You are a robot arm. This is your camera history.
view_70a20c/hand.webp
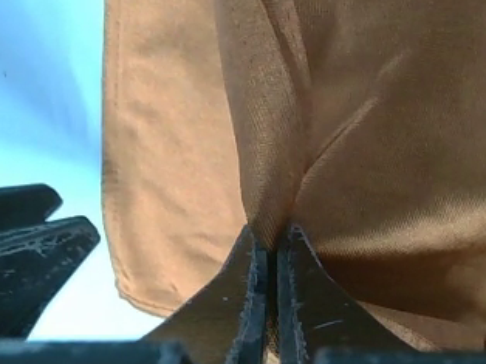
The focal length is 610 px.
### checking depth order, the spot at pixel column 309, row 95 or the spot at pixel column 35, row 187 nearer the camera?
the spot at pixel column 309, row 95

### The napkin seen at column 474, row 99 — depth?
15.0 cm

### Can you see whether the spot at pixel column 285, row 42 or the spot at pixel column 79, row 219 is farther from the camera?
the spot at pixel column 79, row 219

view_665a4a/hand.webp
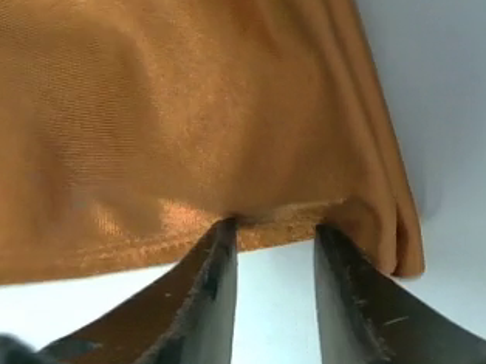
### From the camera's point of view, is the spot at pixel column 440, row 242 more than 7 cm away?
yes

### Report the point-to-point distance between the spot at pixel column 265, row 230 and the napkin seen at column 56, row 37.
7.2 cm

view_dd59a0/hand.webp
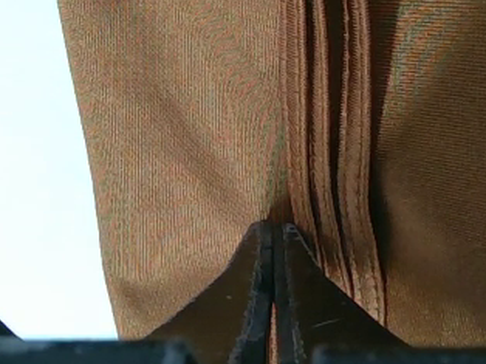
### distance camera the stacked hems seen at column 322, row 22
12.0 cm

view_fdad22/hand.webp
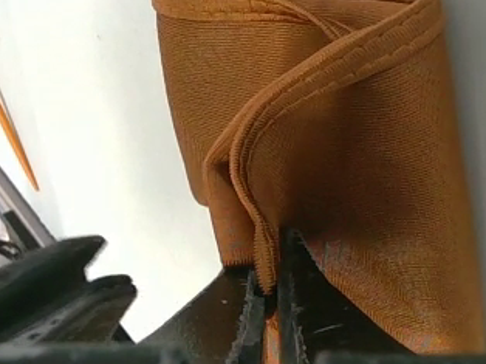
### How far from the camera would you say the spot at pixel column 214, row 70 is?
14.3 cm

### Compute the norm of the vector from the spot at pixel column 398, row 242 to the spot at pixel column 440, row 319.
2.2 cm

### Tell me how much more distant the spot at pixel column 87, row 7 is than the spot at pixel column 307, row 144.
13.6 cm

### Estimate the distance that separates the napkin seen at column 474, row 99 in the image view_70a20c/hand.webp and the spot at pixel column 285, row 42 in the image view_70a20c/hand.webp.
5.1 cm

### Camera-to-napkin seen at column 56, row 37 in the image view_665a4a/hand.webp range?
15.3 cm

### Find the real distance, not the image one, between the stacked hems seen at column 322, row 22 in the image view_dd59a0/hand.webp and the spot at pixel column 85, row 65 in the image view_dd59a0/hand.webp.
7.6 cm

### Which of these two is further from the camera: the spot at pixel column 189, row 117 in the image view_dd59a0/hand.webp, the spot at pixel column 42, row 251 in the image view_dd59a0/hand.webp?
the spot at pixel column 42, row 251 in the image view_dd59a0/hand.webp

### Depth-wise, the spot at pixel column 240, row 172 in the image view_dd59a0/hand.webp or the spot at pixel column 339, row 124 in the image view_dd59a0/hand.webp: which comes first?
the spot at pixel column 339, row 124 in the image view_dd59a0/hand.webp

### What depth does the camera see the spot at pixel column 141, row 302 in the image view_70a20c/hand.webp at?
26.7 cm

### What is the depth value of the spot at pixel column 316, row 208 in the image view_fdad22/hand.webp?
13.4 cm

